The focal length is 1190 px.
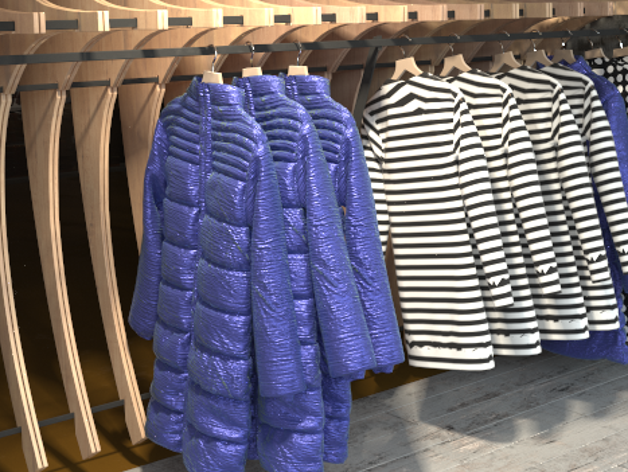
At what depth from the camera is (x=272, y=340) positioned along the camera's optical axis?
3596mm

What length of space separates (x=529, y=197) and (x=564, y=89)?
0.61 m

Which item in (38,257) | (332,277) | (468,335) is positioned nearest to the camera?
(332,277)

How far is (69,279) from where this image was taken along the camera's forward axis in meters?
7.28

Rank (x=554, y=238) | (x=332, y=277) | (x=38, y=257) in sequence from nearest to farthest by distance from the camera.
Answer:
(x=332, y=277)
(x=554, y=238)
(x=38, y=257)

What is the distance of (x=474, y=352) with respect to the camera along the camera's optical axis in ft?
13.3

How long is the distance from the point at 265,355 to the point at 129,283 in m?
3.61

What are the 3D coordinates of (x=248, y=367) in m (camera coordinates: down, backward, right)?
(0.39, -3.70, -0.19)

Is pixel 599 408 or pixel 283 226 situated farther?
pixel 599 408

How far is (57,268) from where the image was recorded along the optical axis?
417cm

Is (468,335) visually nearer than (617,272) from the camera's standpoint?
Yes

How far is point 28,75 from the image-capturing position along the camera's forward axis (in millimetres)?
4136

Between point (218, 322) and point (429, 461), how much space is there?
97 cm

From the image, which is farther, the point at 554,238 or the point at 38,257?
the point at 38,257

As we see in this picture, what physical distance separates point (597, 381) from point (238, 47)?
2.16 metres

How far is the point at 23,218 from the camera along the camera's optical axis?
9.43 meters

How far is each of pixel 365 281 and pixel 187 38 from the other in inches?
40.4

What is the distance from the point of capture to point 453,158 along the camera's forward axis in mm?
3999

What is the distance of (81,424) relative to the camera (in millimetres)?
4148

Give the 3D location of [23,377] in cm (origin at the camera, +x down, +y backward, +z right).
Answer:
(45, -406, -93)

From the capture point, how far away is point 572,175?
420 centimetres

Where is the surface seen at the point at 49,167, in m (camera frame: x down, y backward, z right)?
(-0.23, -4.10, -0.88)

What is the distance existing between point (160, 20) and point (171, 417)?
1308 millimetres
